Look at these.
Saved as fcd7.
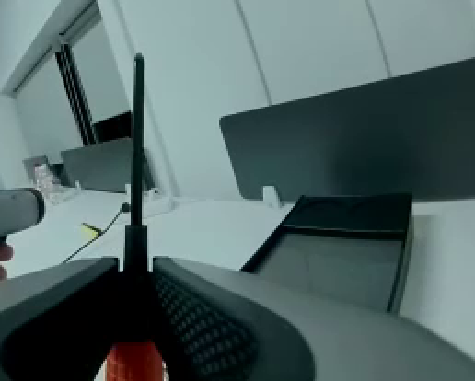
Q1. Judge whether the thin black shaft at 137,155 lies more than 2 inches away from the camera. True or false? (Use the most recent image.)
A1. True.

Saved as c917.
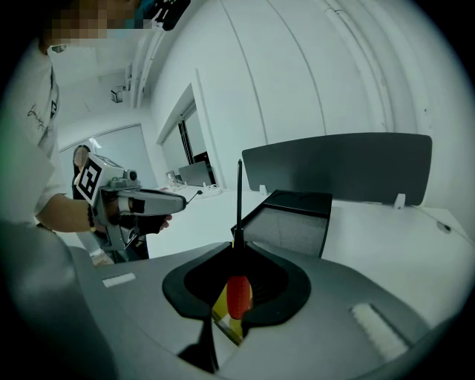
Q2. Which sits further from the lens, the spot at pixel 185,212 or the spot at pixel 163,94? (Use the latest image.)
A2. Of the spot at pixel 163,94 and the spot at pixel 185,212, the camera is farther from the spot at pixel 163,94.

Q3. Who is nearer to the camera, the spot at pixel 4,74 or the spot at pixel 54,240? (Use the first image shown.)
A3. Of the spot at pixel 4,74 and the spot at pixel 54,240, the one in front from the camera's view is the spot at pixel 54,240.

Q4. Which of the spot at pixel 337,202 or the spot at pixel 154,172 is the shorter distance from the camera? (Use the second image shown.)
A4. From the camera's viewpoint, the closer of the spot at pixel 337,202 and the spot at pixel 154,172 is the spot at pixel 337,202.

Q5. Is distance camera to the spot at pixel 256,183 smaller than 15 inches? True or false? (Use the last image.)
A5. False.

